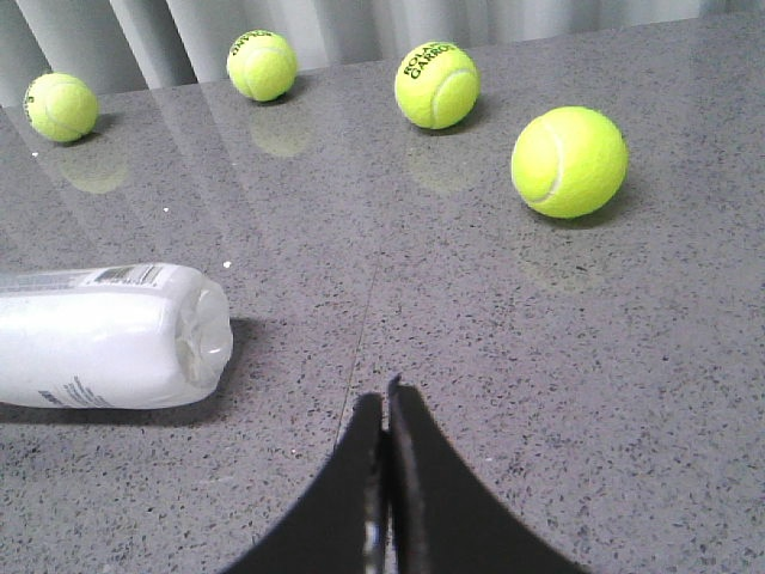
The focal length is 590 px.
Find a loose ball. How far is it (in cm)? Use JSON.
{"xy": [567, 160], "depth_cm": 33.4}
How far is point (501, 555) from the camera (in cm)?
6.3
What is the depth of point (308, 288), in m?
0.368
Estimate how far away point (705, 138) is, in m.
0.412
